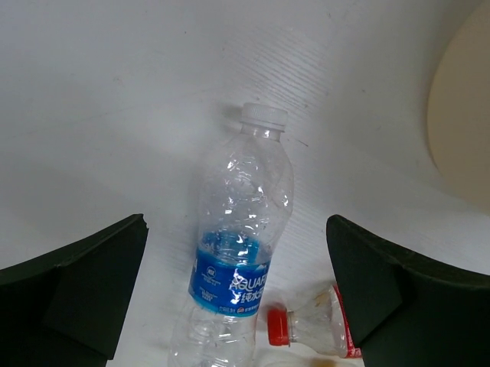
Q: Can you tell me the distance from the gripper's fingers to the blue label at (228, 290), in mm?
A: roughly 76 mm
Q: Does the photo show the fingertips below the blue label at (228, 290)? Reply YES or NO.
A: NO
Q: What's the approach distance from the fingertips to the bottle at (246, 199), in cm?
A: roughly 6.8 cm
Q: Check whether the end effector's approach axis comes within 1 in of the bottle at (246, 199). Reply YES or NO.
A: NO
